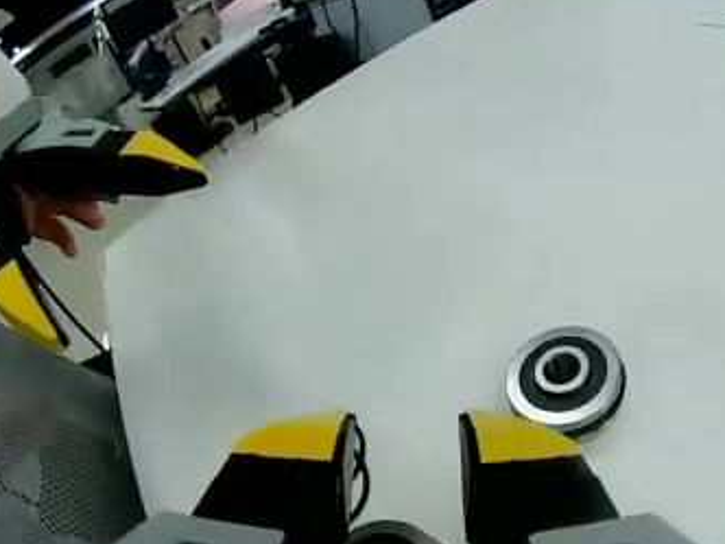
* **the point at (x=662, y=420)/the point at (x=267, y=392) farther from lens:** point at (x=267, y=392)
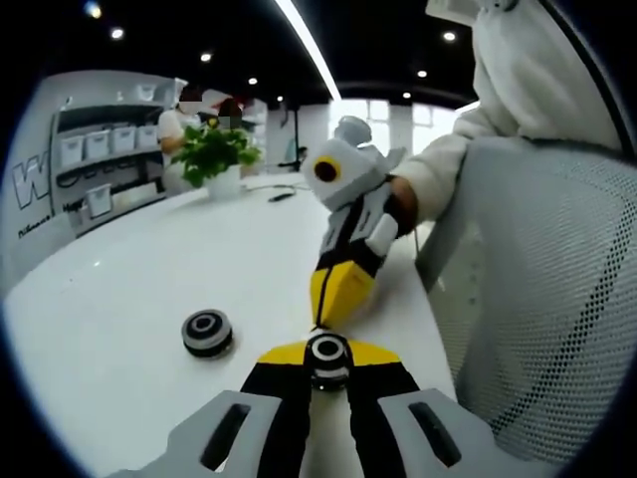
* **the point at (x=294, y=298)/the point at (x=240, y=316) farther from lens:** point at (x=294, y=298)
